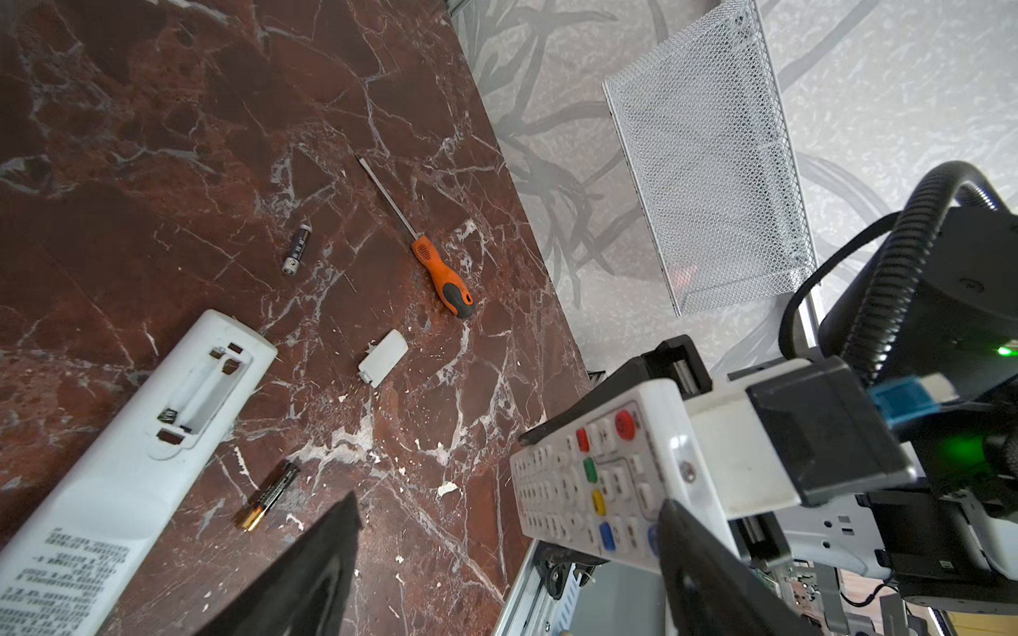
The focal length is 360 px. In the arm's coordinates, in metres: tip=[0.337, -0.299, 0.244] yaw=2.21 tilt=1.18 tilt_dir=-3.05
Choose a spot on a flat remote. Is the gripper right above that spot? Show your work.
Flat remote: at (126, 440)
Spot straight below the gripper: (208, 512)
Gap right in the image ≈ -0.051 m
Gap up in the image ≈ 0.033 m
Image right, in the arm's axes = (cos(yaw), sin(yaw)) = (cos(2.21), sin(2.21)) = (-0.597, 0.803)
Image up, in the arm's axes = (-sin(yaw), cos(yaw)) = (-0.803, -0.597)
Move = gap right × image right + gap up × image up = -0.051 × (-0.597, 0.803) + 0.033 × (-0.803, -0.597) = (0.004, -0.061) m
New position = tip + move = (0.337, -0.299) + (0.004, -0.061) = (0.341, -0.360) m
Length of the move = √(0.004² + (-0.061)²) = 0.061 m
Lined up (within 0.02 m)? 0.061 ≥ 0.02, so no
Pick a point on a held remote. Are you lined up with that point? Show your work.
Held remote: at (595, 473)
Spot straight below the gripper: (208, 512)
Gap right in the image ≈ 0.041 m
Gap up in the image ≈ 0.013 m
Image right, in the arm's axes = (cos(yaw), sin(yaw)) = (cos(2.21), sin(2.21)) = (-0.597, 0.803)
Image up, in the arm's axes = (-sin(yaw), cos(yaw)) = (-0.803, -0.597)
Move = gap right × image right + gap up × image up = 0.041 × (-0.597, 0.803) + 0.013 × (-0.803, -0.597) = (-0.035, 0.025) m
New position = tip + move = (0.337, -0.299) + (-0.035, 0.025) = (0.302, -0.274) m
Length of the move = √((-0.035)² + 0.025²) = 0.043 m
Lined up (within 0.02 m)? 0.043 ≥ 0.02, so no
